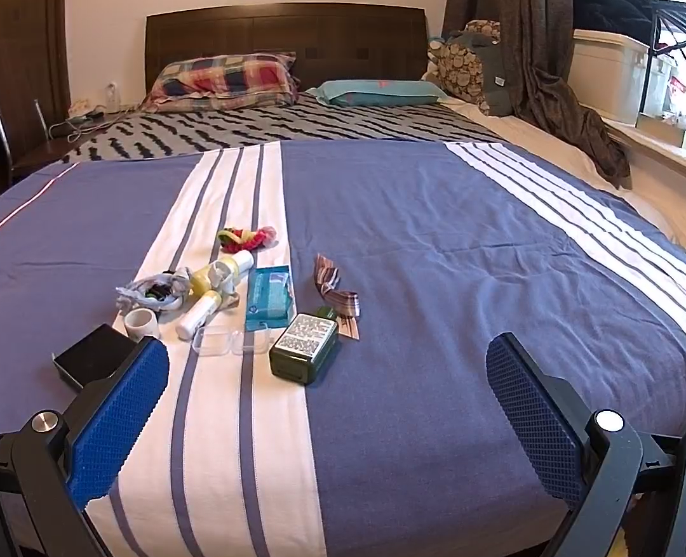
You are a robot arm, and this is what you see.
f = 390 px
Q1. How far is the teal wipes pack at column 269, row 297 from where the picture was taken? (in centimetres)
A1. 39.0 centimetres.

Q2. How far is the striped wrapper at column 329, row 290 from the curtain at column 517, row 6? (in centimetres)
A2. 153.5 centimetres.

Q3. Which is nearer in depth, the storage bin at column 615, row 75 or the curtain at column 517, row 6?
A3. The storage bin.

Q4. Distance, the small white cup at column 142, row 323 to the dark green tin at column 304, row 346? (in centimetres)
A4. 17.2 centimetres.

Q5. how far away is the dark green tin at column 304, row 346 from the camera in this shot
(in centimetres)
A5. 31.6 centimetres.

Q6. What depth does the camera see the small white cup at column 142, row 323 at? (in centimetres)
A6. 35.4 centimetres.

Q7. From the camera, how far is the white tube at column 197, row 313? (in centimetres)
A7. 37.2 centimetres.

Q8. The black box at column 94, row 364 is how far from the camera? (in centimetres)
A8. 29.0 centimetres.

